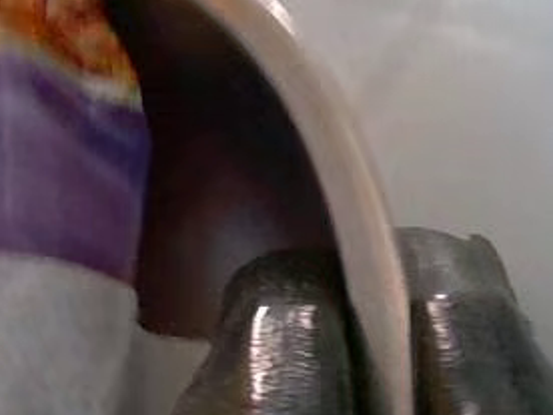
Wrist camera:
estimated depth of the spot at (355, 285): 0.07 metres
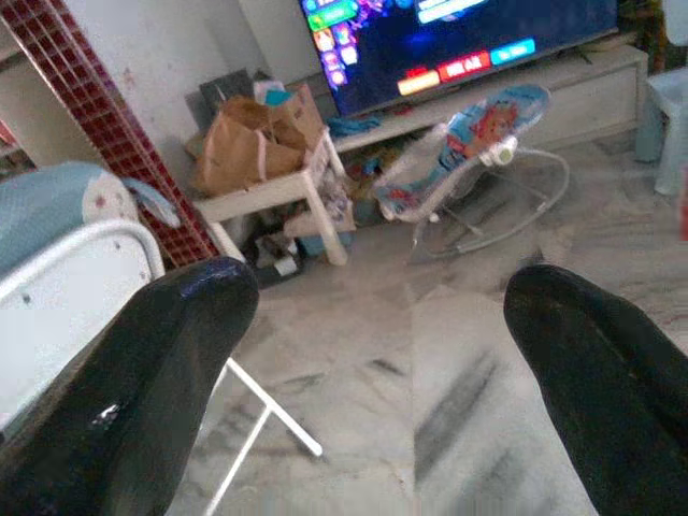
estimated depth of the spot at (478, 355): 1.09 metres
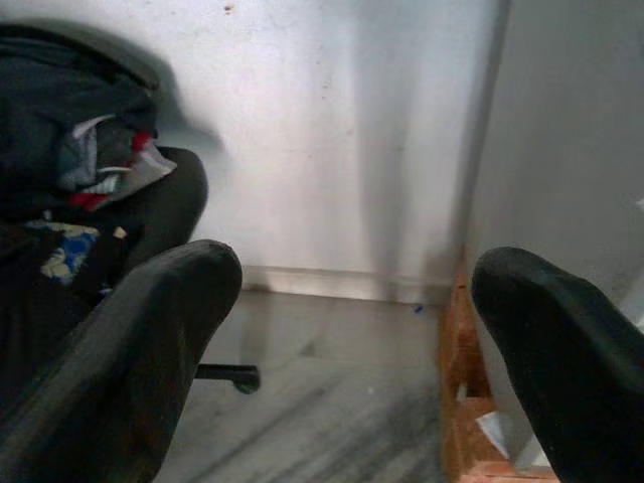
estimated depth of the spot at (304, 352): 0.92 metres
